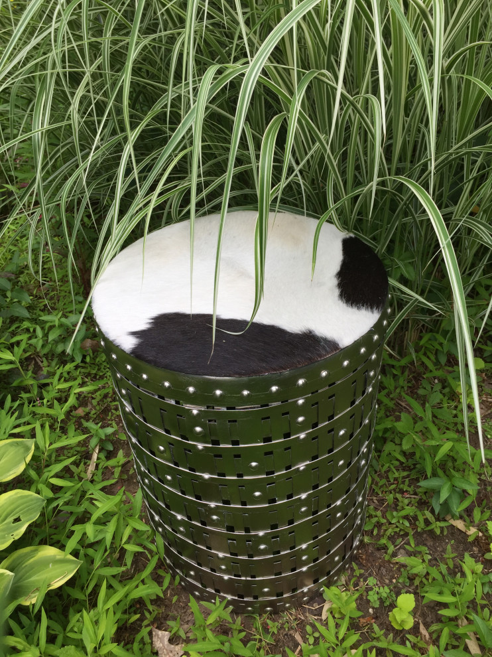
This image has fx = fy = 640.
Prompt: depth of the circular seat cushion at pixel 281,317
Measure in meters. Use a full sentence.
Response: The distance between the lens and the circular seat cushion at pixel 281,317 is 0.745 m.

Prompt: how far the circular seat cushion at pixel 281,317 from pixel 225,392
Measure in meters. Use a full sentence.
Response: In the real scene, the circular seat cushion at pixel 281,317 and pixel 225,392 are separated by 0.115 m, point to point.

Prompt: depth of pixel 120,296
Measure in meters. Use a full sentence.
Response: Pixel 120,296 appears at a camera distance of 0.794 m.

